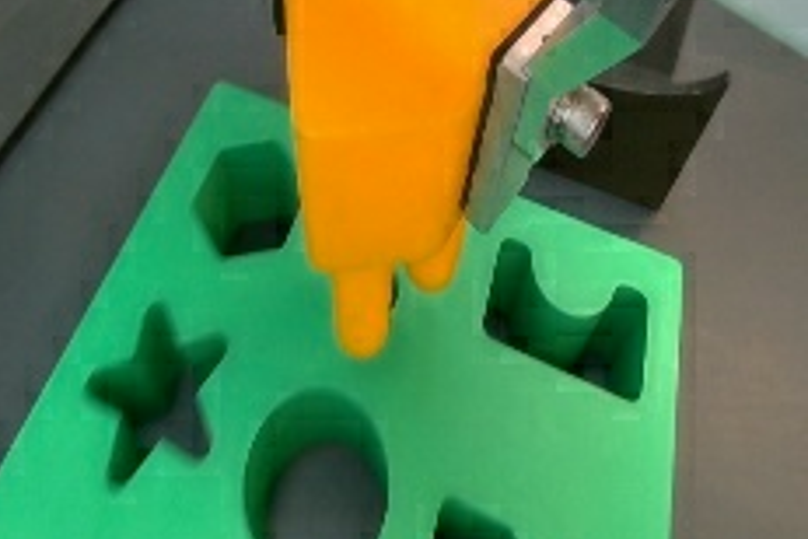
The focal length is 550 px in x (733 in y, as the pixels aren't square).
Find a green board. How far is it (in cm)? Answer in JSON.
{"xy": [515, 418], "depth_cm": 20.5}
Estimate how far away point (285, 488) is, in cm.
24.3
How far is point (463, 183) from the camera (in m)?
0.13
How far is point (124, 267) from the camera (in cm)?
24.0
